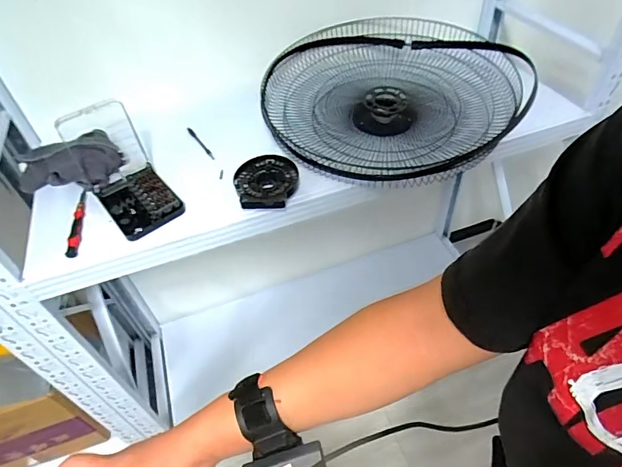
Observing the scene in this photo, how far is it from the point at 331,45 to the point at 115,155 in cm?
55.4

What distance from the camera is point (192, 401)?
1.514m

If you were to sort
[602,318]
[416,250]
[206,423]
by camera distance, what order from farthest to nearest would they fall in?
1. [416,250]
2. [206,423]
3. [602,318]

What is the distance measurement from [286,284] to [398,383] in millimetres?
1267

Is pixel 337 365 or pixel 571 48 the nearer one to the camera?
pixel 337 365

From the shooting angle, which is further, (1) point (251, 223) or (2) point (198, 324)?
(2) point (198, 324)

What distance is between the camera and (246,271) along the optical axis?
1517mm

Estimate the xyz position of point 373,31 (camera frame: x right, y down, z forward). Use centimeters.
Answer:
(16.0, -51.1, 107.4)

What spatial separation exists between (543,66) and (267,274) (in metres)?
1.076

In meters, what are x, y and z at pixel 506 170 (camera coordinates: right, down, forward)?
(0.467, -0.151, 1.014)

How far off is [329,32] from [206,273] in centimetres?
84.2

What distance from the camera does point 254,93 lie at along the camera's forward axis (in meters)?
1.221

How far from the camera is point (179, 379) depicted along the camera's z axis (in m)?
1.516

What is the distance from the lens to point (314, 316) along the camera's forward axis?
5.561 ft

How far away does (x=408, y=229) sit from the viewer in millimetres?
1632

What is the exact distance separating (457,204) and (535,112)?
0.826m

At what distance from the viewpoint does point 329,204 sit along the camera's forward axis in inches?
31.45

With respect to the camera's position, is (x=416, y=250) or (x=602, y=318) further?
(x=416, y=250)

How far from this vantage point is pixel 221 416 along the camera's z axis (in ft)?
1.262

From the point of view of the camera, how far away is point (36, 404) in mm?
1054

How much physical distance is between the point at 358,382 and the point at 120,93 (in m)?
1.036

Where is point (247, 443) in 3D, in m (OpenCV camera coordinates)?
(-0.056, 0.186, 0.387)

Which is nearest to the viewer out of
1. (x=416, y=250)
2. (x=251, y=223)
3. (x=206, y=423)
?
(x=206, y=423)
